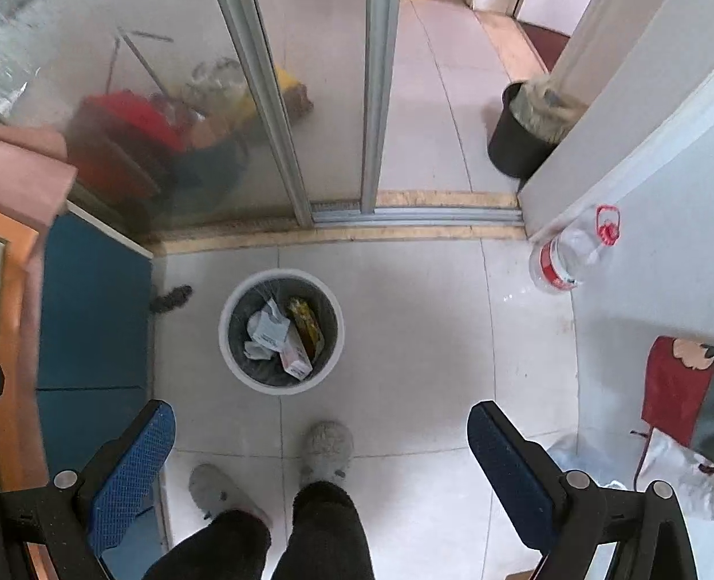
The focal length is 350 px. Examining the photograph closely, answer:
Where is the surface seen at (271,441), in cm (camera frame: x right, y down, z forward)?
(-22.4, 40.8, 86.9)

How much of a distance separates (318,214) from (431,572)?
1130 millimetres

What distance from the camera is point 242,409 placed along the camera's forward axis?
885mm

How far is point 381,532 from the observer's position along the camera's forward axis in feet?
2.681

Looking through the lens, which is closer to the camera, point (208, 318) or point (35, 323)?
point (35, 323)

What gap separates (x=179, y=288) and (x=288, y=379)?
1.631 feet

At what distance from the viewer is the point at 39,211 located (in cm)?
37.2

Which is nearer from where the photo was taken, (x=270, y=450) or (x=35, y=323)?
(x=35, y=323)

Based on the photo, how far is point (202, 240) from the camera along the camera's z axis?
0.994m

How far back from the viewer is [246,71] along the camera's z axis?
413 mm

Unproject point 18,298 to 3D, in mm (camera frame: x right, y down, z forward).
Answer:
(-498, 7, 340)

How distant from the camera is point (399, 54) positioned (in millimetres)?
1180

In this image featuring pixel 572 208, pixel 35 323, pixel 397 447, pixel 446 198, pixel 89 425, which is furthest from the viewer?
pixel 446 198

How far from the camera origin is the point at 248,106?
1.670 ft

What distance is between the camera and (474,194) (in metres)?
1.045

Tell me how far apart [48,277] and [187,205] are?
46.2cm

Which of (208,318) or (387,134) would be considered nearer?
(208,318)

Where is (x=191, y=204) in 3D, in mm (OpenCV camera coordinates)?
(-433, -233, 842)

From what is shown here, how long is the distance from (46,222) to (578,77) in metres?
1.326

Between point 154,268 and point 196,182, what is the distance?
39.4 cm

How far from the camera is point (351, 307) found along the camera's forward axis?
96.0cm

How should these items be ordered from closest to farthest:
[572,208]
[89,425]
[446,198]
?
[89,425] < [572,208] < [446,198]

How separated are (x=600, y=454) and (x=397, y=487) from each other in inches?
24.06
